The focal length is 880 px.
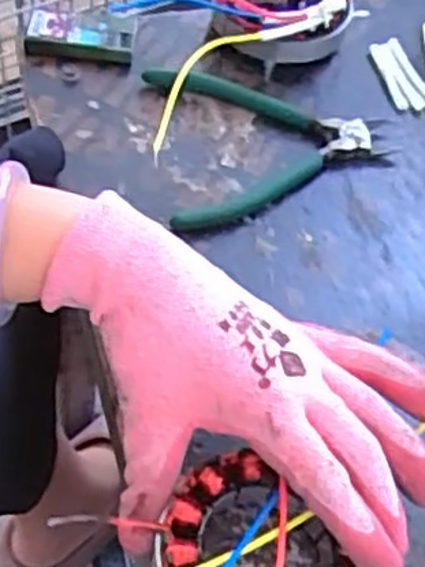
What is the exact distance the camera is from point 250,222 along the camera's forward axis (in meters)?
0.489

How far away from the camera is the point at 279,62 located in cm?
56.0

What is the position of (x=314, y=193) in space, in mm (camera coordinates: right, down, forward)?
(58, -51, 509)

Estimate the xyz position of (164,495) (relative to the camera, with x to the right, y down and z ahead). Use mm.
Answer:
(-19, 86, 352)

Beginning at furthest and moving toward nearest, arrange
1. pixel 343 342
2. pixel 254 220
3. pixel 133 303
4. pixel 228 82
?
1. pixel 228 82
2. pixel 254 220
3. pixel 343 342
4. pixel 133 303

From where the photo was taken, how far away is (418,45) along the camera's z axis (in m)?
0.600

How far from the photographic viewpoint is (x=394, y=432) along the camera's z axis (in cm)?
36.5

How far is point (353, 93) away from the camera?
56.2cm

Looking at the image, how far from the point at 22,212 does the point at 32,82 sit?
8.72 inches

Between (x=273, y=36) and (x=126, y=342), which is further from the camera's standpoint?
(x=273, y=36)

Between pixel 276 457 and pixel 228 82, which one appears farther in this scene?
pixel 228 82

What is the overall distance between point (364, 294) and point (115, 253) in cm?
17.5

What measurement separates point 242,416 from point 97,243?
0.288 feet

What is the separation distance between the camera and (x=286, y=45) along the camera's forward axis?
1.786 feet

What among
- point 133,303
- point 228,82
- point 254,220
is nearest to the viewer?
point 133,303

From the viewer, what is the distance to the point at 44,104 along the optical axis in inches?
20.62

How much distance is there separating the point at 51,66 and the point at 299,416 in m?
0.309

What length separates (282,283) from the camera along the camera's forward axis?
0.469 m

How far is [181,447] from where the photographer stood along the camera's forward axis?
1.149 ft

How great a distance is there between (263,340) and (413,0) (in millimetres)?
365

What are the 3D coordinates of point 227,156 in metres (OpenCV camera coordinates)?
(0.008, -0.073, 0.516)

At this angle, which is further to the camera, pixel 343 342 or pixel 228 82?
pixel 228 82

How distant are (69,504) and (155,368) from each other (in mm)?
424
